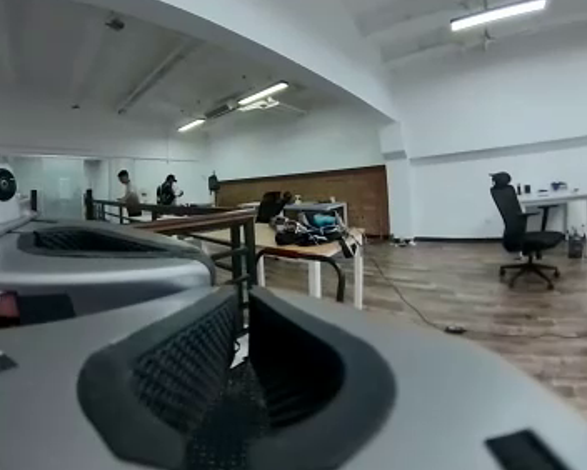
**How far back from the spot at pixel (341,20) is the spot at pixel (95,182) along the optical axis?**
269 cm

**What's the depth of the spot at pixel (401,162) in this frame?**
439 cm

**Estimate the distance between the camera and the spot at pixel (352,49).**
267 cm

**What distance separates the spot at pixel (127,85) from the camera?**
396 cm

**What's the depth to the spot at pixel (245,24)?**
126 cm

